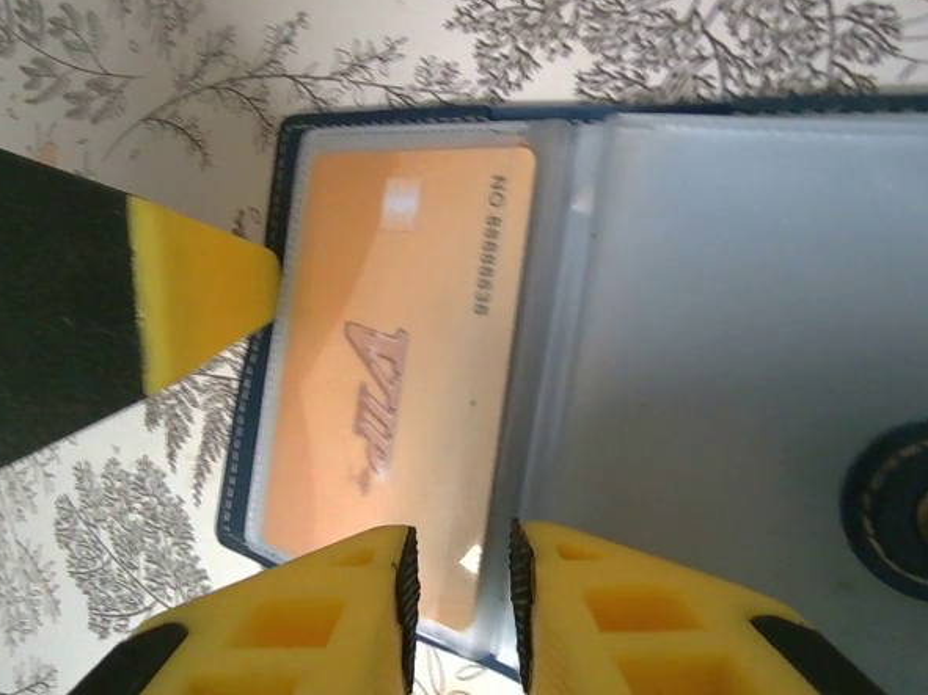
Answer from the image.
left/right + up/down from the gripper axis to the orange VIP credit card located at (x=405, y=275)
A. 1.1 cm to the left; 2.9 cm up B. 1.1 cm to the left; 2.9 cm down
A
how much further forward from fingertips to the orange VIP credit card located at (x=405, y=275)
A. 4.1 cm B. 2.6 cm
A
